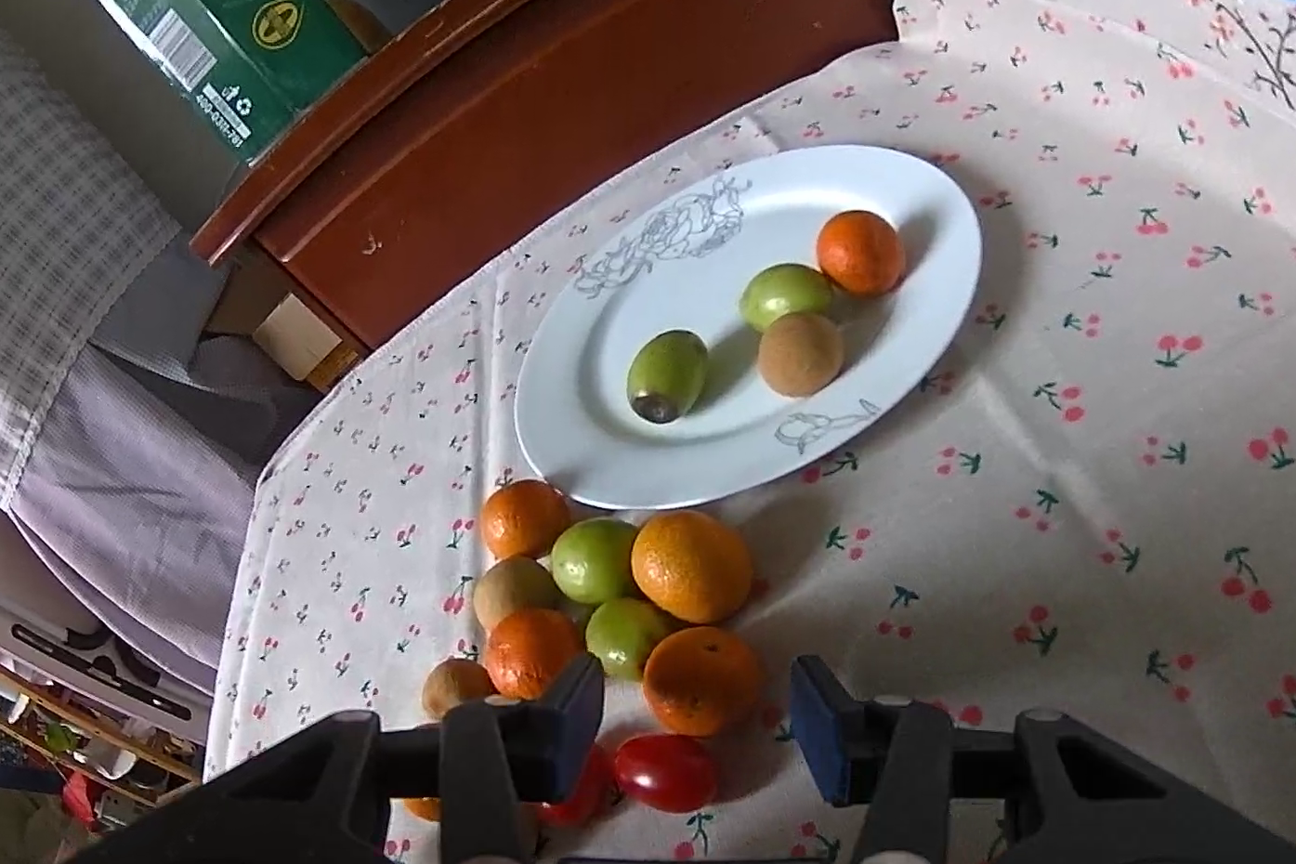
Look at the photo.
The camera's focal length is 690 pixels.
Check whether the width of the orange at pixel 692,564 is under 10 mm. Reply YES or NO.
NO
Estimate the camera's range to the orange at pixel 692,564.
roughly 185 mm
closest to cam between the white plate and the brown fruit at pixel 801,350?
the brown fruit
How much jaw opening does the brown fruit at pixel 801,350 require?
roughly 28 mm
